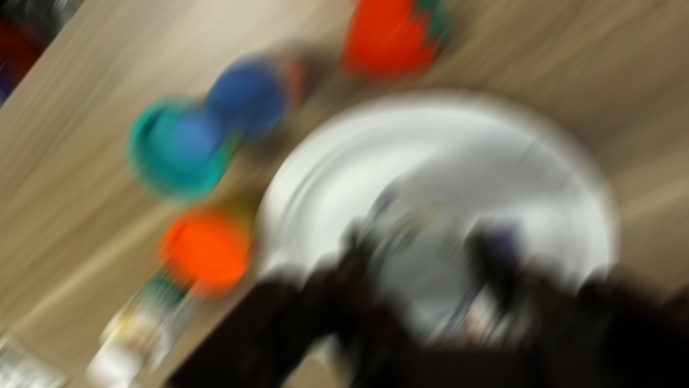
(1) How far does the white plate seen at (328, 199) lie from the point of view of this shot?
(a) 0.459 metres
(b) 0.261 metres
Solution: (b) 0.261 metres
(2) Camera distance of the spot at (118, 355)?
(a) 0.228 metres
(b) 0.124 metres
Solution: (a) 0.228 metres
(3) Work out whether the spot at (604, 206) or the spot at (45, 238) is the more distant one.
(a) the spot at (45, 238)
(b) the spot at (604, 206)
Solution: (a) the spot at (45, 238)
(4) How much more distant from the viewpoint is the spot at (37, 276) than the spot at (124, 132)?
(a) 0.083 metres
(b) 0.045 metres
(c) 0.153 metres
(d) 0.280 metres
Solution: (a) 0.083 metres
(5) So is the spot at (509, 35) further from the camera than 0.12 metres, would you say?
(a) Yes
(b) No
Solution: (a) Yes
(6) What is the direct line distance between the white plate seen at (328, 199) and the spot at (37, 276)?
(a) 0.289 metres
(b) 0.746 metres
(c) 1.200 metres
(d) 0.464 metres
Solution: (a) 0.289 metres
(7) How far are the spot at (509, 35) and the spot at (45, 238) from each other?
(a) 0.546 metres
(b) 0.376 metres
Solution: (b) 0.376 metres
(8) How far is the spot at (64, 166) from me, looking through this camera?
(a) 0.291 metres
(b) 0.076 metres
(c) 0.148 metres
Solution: (a) 0.291 metres
